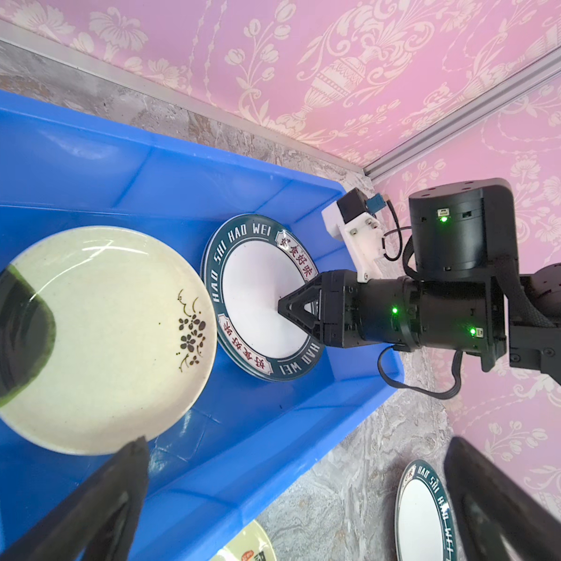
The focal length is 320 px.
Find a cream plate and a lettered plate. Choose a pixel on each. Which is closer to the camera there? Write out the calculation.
Cream plate: at (96, 326), depth ~ 23.1 cm
Lettered plate: at (258, 263), depth ~ 36.9 cm
Depths: 23.1 < 36.9
Closer to the camera: cream plate
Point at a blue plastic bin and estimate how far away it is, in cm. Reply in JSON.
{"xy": [24, 168], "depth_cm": 19.6}
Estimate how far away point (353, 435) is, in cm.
42.7
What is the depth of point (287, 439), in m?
0.265
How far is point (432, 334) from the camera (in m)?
0.253
